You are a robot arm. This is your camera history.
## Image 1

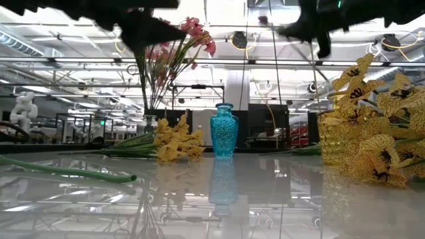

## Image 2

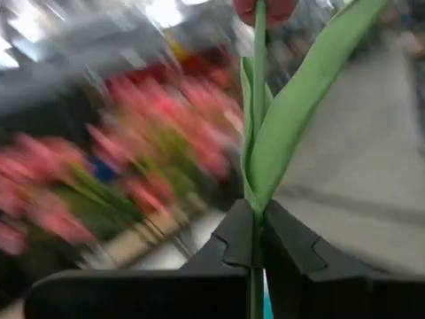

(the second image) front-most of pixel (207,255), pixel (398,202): Pixel (207,255).
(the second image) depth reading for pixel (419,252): 4.5 ft.
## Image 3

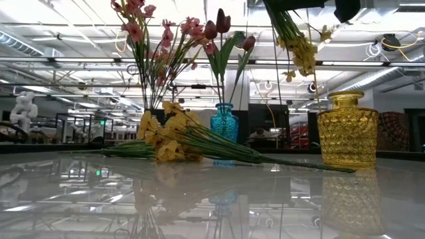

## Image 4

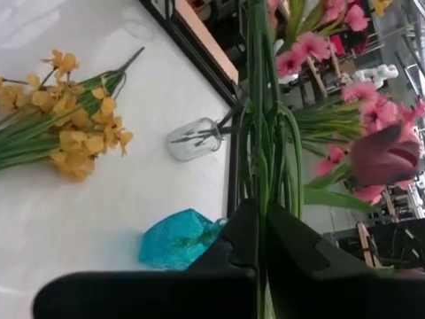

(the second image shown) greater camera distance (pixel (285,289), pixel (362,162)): Pixel (362,162).
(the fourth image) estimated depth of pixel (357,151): 0.7 ft.
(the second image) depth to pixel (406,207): 5.6 ft.
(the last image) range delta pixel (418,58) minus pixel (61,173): 12.5 ft.
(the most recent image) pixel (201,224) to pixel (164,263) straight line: 0.2 ft.
